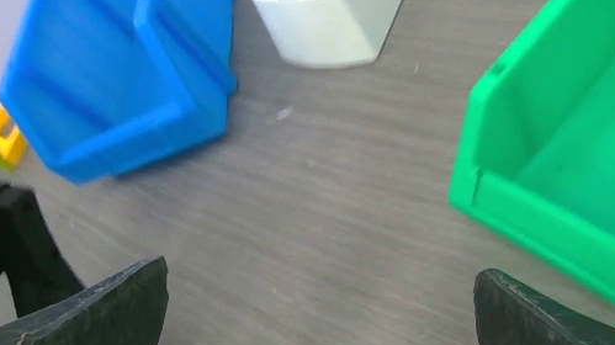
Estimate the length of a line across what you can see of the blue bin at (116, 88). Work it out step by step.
Physical size ~ 17.4 cm
Opposite edges: (15, 46), (230, 54)
Apparent size = sqrt((230 - 15)**2 + (54 - 46)**2) = 215 px
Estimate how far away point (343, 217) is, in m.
0.355
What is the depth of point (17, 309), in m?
0.298
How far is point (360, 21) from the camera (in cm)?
38.1
